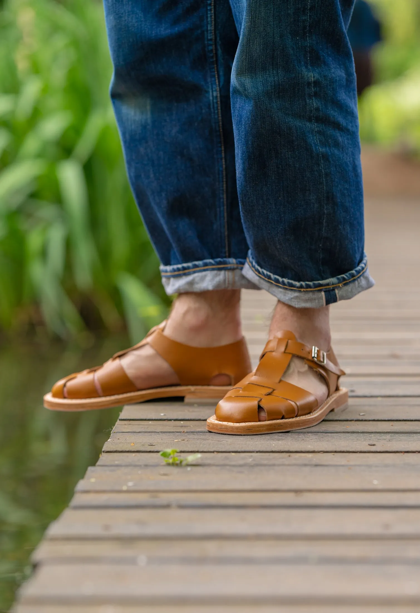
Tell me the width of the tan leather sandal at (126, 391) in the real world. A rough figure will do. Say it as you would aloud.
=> nine centimetres
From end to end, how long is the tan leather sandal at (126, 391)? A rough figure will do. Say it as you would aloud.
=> twenty-nine centimetres
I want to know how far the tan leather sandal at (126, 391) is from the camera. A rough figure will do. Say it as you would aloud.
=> one hundred fifty-seven centimetres
